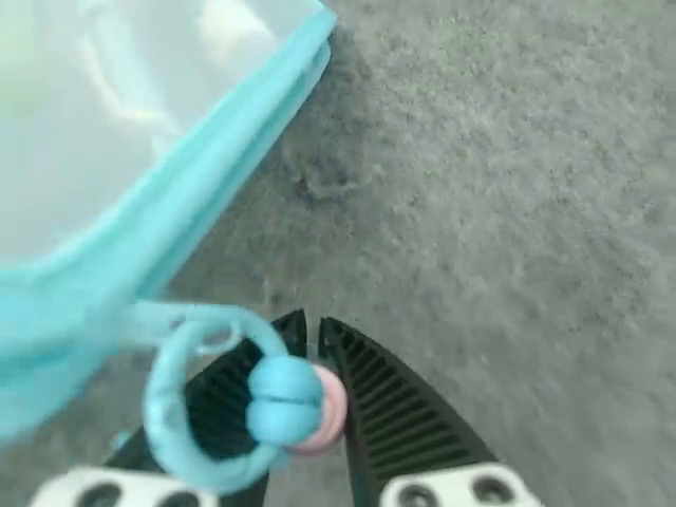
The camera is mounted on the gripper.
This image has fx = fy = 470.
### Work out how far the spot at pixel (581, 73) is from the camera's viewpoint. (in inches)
9

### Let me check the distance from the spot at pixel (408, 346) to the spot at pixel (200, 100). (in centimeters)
13

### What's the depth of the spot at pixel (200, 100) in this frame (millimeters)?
190

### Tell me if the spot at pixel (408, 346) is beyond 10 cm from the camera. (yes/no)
yes

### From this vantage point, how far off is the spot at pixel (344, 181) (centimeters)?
20

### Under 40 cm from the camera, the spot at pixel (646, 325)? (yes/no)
yes

